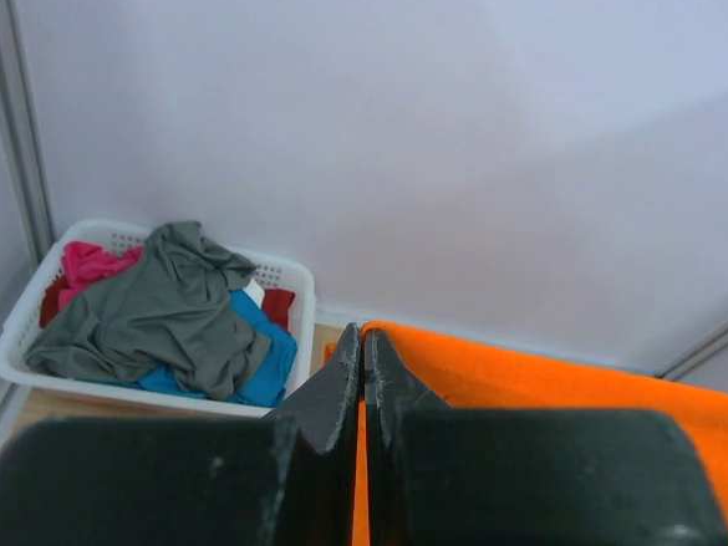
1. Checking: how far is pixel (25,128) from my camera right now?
0.586 m.
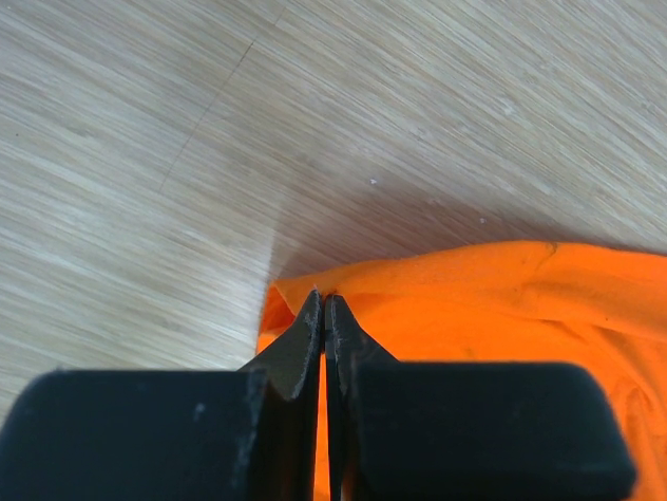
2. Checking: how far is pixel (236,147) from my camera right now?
0.245 m.
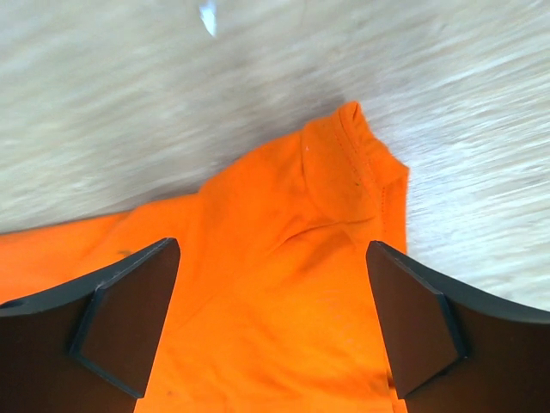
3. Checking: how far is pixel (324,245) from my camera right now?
0.213 m.
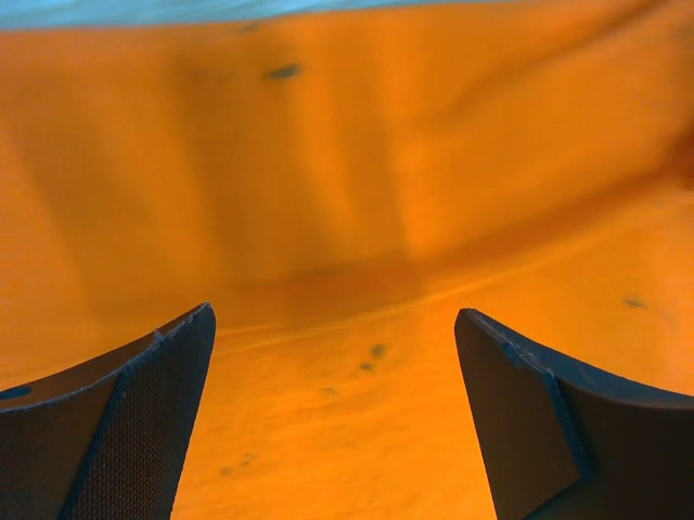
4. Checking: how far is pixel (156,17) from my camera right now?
0.156 m.
